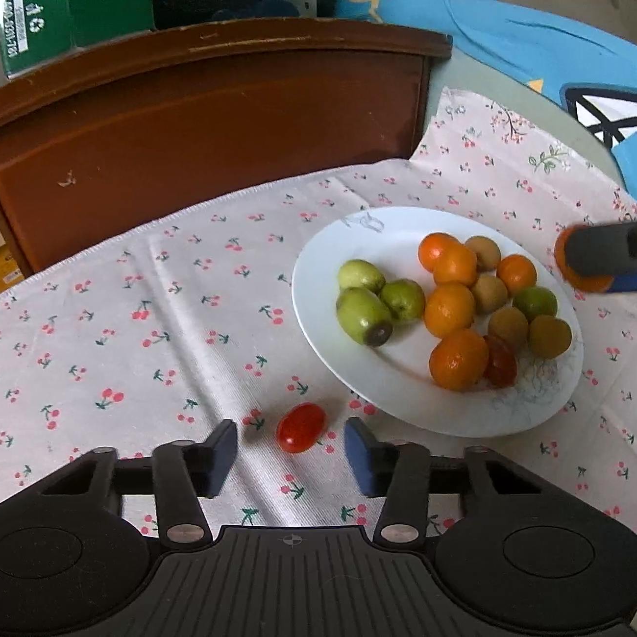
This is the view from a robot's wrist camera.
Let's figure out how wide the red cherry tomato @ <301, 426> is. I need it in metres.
0.019 m

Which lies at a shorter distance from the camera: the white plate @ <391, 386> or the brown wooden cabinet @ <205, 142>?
The white plate

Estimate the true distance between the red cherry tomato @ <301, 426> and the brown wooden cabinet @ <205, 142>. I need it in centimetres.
24.3 cm

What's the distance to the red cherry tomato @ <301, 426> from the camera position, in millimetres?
164 mm

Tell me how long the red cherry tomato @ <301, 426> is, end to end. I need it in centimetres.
2.7 cm

